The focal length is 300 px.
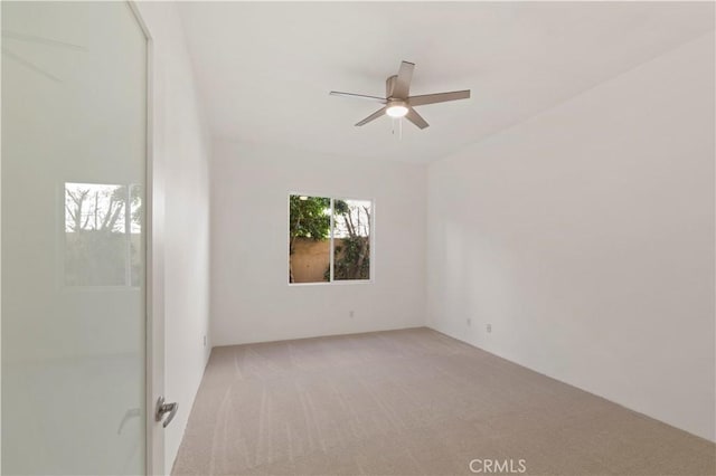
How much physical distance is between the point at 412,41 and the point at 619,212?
2320 millimetres

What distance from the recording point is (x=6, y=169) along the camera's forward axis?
0.43m

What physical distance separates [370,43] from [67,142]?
2164 millimetres

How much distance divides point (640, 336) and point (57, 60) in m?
3.69

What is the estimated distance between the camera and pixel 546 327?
3.30m

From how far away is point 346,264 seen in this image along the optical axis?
201 inches

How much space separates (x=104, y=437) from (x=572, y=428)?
9.54 feet

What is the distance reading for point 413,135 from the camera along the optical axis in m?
4.00

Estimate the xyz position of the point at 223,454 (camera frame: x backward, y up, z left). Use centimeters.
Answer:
(-201, -143, 89)

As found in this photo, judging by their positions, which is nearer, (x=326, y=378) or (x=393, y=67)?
(x=393, y=67)

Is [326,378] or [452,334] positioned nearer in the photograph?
[326,378]

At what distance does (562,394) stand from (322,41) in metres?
3.67

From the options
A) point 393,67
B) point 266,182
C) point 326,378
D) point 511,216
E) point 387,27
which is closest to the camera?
point 387,27

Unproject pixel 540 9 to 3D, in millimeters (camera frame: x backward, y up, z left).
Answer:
(-1923, 1446, -1156)

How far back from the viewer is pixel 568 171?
10.2 ft

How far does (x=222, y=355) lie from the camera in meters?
3.79

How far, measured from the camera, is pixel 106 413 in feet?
2.24

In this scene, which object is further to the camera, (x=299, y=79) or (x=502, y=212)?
(x=502, y=212)

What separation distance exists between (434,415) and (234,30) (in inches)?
128

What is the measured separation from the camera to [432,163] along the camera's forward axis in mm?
5285

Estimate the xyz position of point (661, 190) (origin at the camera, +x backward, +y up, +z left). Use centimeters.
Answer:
(-243, 38, -242)

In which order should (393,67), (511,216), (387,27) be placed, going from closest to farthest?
(387,27) → (393,67) → (511,216)

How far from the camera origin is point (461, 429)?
2289mm
